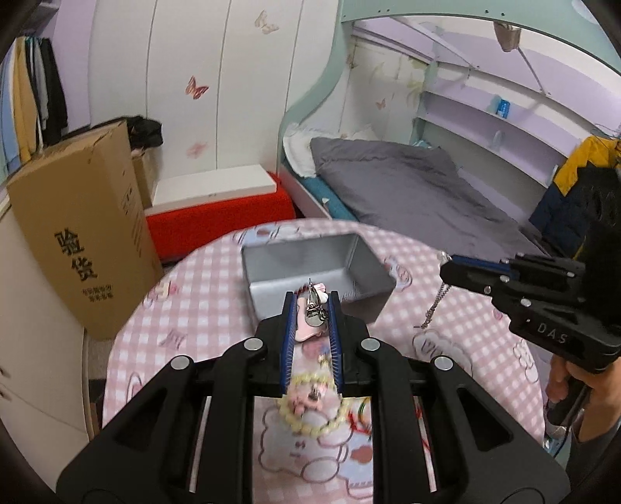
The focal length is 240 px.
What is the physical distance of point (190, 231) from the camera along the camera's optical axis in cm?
103.7

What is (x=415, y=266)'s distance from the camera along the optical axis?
0.35 meters

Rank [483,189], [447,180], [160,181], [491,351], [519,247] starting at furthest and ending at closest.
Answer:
[483,189] > [447,180] > [160,181] > [519,247] > [491,351]

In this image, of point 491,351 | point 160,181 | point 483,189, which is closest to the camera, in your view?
point 491,351

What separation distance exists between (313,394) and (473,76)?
194.7cm

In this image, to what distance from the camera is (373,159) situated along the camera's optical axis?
1245mm

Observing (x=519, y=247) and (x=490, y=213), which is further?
(x=490, y=213)

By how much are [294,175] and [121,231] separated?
895 mm

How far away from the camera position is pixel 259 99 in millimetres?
1132

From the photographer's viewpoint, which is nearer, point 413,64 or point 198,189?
point 198,189

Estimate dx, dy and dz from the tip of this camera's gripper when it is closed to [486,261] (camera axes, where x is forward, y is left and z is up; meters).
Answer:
(0.008, -0.125, 0.018)

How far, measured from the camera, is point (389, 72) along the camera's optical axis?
4.268ft

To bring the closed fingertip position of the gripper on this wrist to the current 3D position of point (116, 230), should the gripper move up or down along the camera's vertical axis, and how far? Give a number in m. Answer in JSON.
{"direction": "up", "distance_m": 0.057}

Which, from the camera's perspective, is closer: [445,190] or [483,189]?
[445,190]

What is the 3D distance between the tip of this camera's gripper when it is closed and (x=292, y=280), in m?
0.17

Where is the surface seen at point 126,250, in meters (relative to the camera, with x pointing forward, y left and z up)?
(0.599, 0.594, -0.038)

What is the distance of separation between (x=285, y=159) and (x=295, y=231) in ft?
3.35

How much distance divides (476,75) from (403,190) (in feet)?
3.87

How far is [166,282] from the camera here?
10.49 inches

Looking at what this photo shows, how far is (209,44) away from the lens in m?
0.81

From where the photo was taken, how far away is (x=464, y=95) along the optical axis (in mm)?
1226

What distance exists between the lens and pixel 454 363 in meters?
0.06

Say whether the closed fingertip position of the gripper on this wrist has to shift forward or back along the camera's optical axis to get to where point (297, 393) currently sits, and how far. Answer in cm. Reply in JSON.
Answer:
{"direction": "forward", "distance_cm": 6.0}

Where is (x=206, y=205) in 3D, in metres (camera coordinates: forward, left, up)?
(1.033, 0.491, 0.152)

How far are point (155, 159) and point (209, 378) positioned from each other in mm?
1362

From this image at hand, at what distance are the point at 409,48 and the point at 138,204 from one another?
6.181ft

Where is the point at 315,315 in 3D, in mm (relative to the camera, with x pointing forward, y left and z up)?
(123, -2, -41)
